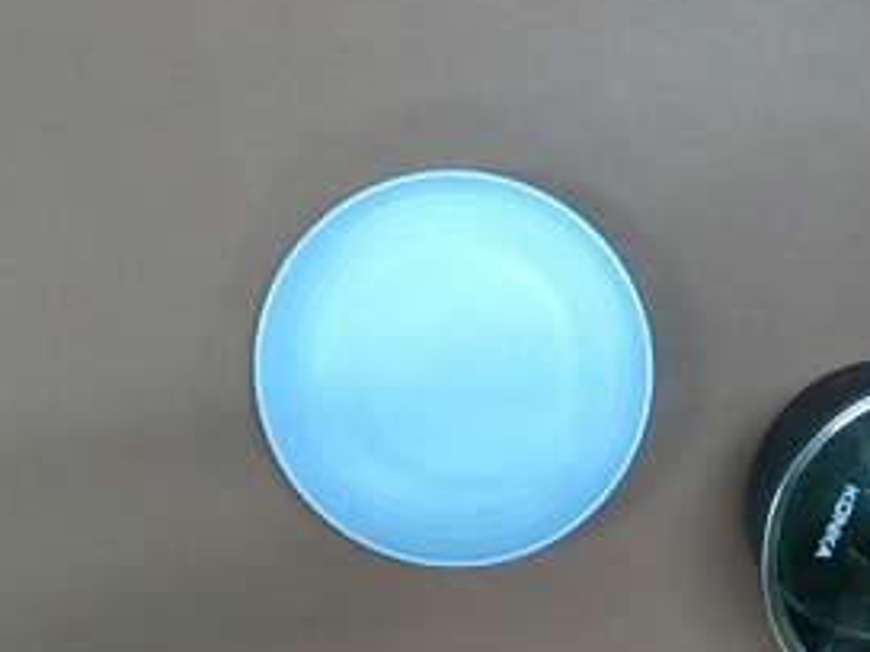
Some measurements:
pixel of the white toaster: No white toaster in view
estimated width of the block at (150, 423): Not in view
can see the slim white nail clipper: No
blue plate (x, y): (452, 365)
